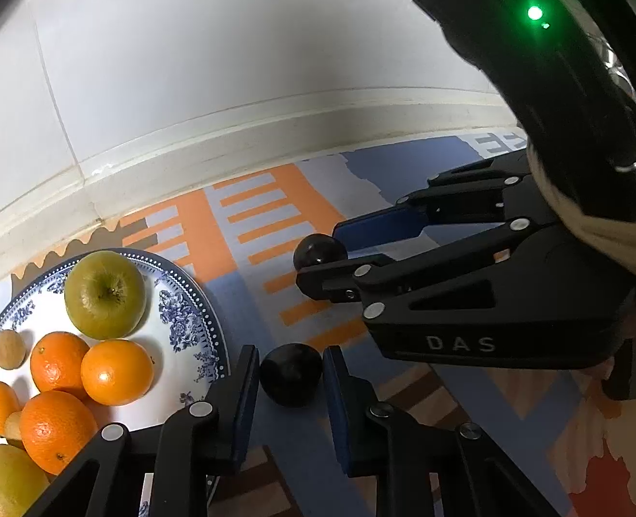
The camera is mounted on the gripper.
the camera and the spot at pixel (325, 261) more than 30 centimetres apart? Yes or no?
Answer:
no
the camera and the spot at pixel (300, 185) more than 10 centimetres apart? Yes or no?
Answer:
yes
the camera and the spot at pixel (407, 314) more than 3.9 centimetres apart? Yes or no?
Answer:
yes
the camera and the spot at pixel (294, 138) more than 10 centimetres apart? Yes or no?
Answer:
yes
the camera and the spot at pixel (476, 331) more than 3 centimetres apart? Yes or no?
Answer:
yes
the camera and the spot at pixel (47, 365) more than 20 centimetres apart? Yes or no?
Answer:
no
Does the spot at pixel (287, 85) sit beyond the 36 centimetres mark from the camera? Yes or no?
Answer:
no
